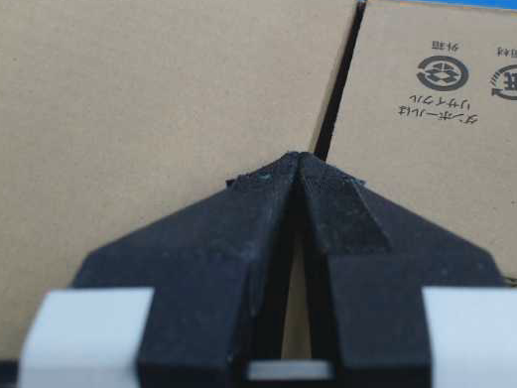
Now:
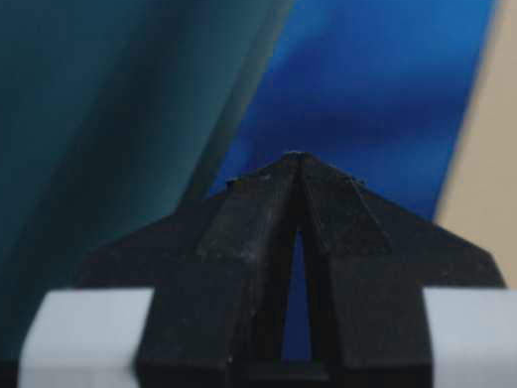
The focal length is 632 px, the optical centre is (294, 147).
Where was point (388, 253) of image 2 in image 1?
on the gripper
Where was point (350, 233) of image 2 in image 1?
on the gripper
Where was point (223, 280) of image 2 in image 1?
on the gripper
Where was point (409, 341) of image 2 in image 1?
on the gripper
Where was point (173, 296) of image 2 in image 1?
on the gripper
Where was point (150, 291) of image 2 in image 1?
on the gripper
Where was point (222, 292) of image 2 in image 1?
on the gripper
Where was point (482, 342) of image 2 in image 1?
on the gripper
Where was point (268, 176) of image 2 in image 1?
on the gripper
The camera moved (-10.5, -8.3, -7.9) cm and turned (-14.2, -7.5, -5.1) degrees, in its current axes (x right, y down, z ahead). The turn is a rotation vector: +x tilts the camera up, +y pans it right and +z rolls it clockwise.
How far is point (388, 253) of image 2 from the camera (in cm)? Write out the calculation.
Same point in image 1: it moves with the camera, so can't triangulate
Estimated depth ~ 8.2 cm
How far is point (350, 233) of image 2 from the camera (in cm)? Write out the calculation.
Same point in image 1: it moves with the camera, so can't triangulate
Estimated depth ~ 9.2 cm
